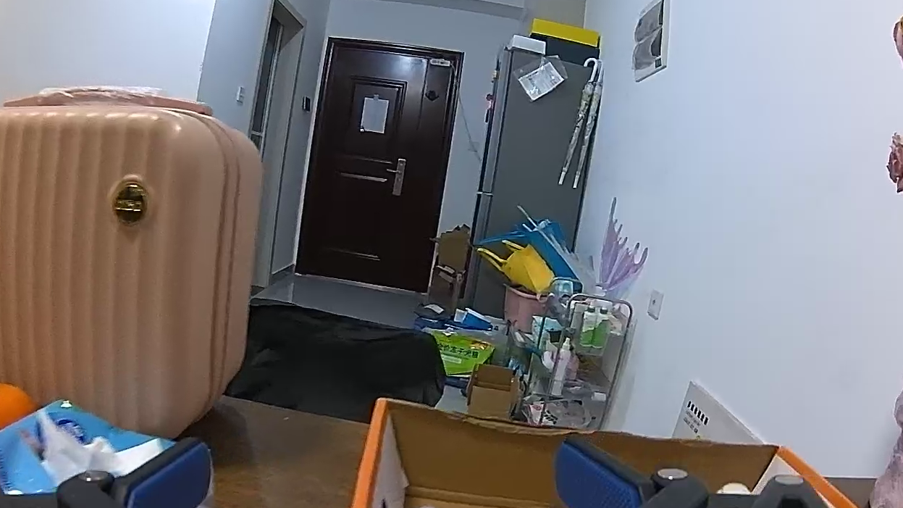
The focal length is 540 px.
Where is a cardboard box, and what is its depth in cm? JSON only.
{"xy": [494, 390], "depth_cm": 202.6}
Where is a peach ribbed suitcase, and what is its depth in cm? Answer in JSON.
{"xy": [80, 249], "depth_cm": 31.6}
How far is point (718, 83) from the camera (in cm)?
129.5
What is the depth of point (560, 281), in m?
2.19
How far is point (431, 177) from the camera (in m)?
4.59
